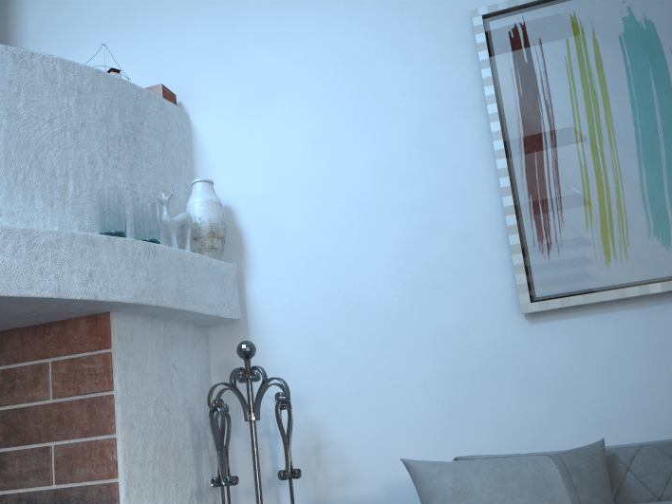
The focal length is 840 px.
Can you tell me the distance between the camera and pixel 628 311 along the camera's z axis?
9.50ft

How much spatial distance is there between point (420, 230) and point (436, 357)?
0.48 metres

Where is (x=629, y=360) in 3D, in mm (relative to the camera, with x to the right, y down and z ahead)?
(985, 364, 2862)

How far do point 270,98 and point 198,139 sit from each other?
1.16 ft

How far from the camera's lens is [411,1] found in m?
3.39

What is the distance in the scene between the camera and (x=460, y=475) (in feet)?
6.77

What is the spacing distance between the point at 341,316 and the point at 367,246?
0.29m

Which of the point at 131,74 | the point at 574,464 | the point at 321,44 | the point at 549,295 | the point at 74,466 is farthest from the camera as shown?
the point at 131,74

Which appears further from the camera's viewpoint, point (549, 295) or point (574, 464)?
point (549, 295)

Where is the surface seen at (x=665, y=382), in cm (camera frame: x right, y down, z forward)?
(109, 43, 281)

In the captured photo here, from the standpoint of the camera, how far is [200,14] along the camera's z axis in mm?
3685

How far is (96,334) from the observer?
9.37 ft

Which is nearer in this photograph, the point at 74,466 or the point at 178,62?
the point at 74,466

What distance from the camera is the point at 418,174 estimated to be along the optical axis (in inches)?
127

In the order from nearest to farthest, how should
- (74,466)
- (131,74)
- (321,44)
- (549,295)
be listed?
(74,466)
(549,295)
(321,44)
(131,74)

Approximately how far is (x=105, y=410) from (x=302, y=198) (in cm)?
113

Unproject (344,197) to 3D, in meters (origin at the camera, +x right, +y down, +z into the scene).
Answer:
(0.03, -0.21, 3.30)

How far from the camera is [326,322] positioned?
321cm

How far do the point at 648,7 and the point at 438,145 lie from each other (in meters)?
0.87

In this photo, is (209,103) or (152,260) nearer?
(152,260)

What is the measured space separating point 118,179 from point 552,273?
62.9 inches

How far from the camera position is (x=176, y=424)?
2995 millimetres

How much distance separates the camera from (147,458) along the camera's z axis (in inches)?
112
